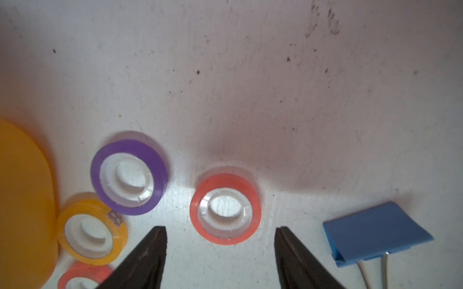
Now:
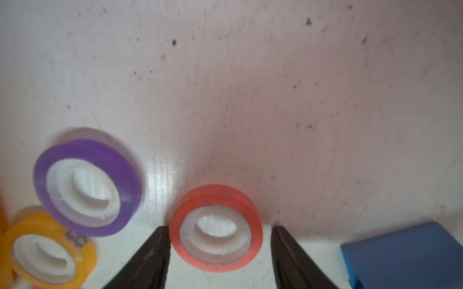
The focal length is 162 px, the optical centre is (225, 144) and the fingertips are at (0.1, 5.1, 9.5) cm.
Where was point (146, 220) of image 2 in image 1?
[170, 202]
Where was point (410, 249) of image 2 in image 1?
[373, 222]
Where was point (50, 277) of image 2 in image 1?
[90, 252]
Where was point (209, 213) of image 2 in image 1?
[220, 195]
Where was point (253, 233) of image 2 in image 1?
[254, 212]
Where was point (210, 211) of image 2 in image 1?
[221, 193]
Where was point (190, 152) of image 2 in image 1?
[207, 148]
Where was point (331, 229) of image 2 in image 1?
[314, 209]
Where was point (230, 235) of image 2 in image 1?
[235, 214]
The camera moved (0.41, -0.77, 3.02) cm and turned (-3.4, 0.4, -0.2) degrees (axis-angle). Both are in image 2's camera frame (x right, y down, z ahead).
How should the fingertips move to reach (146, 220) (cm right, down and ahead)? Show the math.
Same point in image 1: (170, 202)
Lens distortion: small
With the camera's turn undone = (170, 202) rotated by (3.4, -0.4, 0.2) degrees = (170, 191)
Shift in y = 191 - 220 = -29 px
Pixels from centre = 191 - 144 = 47 px
Depth = (focal length × move down - pixels from centre × move ahead) / shift = (162 × (-0.77) - 47 × 3.02) / (-29) = (-124.74 - 141.94) / (-29) = -266.68 / (-29) = 9.2 cm
Right of the camera ≈ -4.5 cm
Down from the camera ≈ 4.0 cm
From the fingertips = (right, down, depth) - fingertips = (-4.5, 4.0, 9.2) - (0.1, 5.1, 9.5) = (-4.6, -1.1, -0.3) cm
Is that point where the fingertips would close? maybe
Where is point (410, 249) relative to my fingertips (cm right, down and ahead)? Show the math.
Same point in image 1: (373, 222)
Lens distortion: small
With the camera's turn undone = (373, 222) rotated by (3.4, -0.4, 0.2) degrees = (367, 211)
Shift in x = 367 - 410 = -43 px
Pixels from centre = 367 - 225 = 142 px
Depth = (focal length × move right - pixels from centre × move ahead) / shift = (162 × 0.41 - 142 × 3.02) / (-43) = (66.42 - 428.84) / (-43) = -362.42 / (-43) = 8.4 cm
Right of the camera ≈ 9.6 cm
Down from the camera ≈ 5.1 cm
From the fingertips = (right, down, depth) - fingertips = (9.6, 5.1, 8.4) - (0.1, 5.1, 9.5) = (9.5, 0.0, -1.1) cm
Is that point where the fingertips would close? no
